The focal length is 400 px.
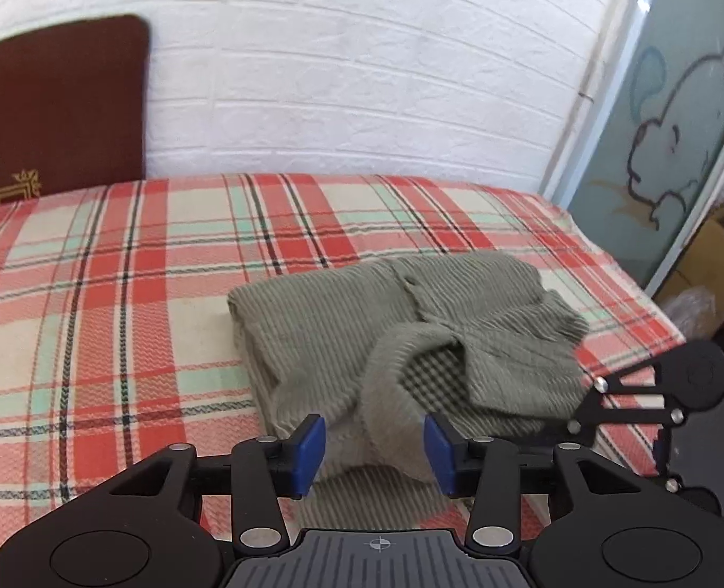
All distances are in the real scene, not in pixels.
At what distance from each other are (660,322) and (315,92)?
2.026 ft

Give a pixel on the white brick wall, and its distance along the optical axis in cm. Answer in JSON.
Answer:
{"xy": [361, 75], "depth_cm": 53.9}

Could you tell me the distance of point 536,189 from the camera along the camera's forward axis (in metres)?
0.823

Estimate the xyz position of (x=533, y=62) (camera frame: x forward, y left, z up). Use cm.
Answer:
(60.5, -31.4, 44.4)

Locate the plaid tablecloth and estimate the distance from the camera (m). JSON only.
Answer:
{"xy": [96, 286], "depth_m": 0.315}

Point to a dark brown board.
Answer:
(38,107)

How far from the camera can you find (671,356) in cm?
16.8

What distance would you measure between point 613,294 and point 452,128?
1.284ft

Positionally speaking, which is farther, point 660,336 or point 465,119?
point 465,119

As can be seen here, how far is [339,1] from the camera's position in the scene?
44.8 centimetres

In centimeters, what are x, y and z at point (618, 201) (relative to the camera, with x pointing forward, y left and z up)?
(92.7, -71.7, 27.7)

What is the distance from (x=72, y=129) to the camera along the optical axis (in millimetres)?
396

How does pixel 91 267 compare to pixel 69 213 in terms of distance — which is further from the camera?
pixel 69 213

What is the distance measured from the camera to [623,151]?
0.804 metres

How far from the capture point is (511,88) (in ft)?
2.070

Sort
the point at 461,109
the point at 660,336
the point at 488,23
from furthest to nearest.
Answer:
1. the point at 461,109
2. the point at 488,23
3. the point at 660,336

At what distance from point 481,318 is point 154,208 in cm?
38.9

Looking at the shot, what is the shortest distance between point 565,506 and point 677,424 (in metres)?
0.158

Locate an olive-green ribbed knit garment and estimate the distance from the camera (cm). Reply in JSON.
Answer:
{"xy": [361, 317], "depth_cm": 26.8}

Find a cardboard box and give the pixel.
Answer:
(720, 254)

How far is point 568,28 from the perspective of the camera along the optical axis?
22.29 inches

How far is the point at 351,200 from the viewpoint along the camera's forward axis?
51.6 cm
